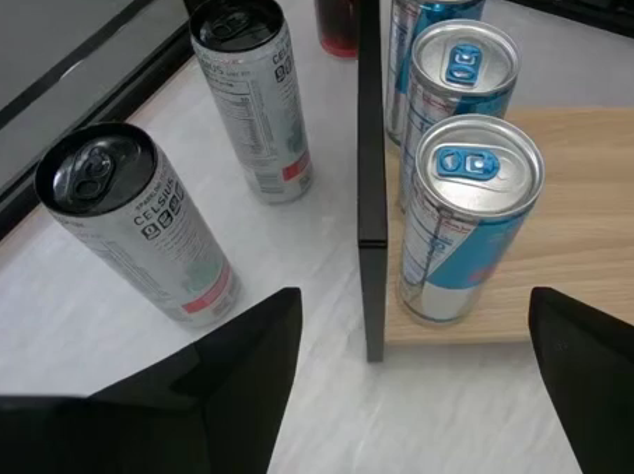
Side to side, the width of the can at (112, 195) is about 5 cm.
